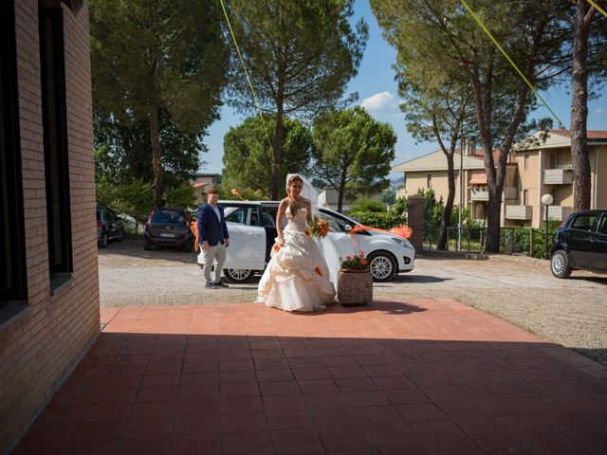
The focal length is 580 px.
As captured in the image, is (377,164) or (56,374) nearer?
(56,374)

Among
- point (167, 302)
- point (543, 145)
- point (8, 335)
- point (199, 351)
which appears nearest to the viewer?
point (8, 335)

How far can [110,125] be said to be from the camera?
1206 inches

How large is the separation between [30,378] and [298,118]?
67.4ft

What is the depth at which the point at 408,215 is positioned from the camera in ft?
72.8

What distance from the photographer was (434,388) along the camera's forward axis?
498 centimetres

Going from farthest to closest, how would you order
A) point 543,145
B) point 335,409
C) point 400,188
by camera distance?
point 400,188 > point 543,145 > point 335,409

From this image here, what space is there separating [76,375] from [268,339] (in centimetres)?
213

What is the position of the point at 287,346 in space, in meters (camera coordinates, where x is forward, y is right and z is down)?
(6.30, -0.17, 1.30)

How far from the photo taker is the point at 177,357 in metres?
5.82

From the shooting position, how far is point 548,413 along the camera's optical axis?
4422 mm

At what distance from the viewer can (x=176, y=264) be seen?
15.9m

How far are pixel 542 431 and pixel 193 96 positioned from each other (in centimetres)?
2048

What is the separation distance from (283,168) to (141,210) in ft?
72.1

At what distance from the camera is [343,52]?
22.5 m

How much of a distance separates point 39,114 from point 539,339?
5753 millimetres

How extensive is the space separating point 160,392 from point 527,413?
2926 mm

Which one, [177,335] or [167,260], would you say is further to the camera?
[167,260]

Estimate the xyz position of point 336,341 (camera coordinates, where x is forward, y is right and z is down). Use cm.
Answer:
(654, 37, 129)

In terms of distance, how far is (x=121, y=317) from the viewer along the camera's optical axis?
780 centimetres

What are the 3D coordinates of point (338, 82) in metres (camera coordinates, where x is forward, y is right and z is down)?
(23.05, 1.38, -5.76)

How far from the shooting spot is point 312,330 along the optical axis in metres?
7.12

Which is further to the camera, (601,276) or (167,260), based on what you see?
(167,260)
